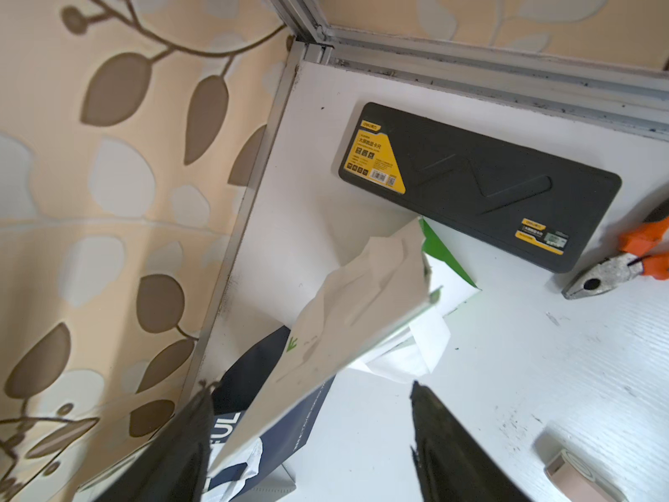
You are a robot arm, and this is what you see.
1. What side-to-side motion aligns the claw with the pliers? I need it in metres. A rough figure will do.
right 0.27
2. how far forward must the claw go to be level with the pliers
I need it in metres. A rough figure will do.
0.15
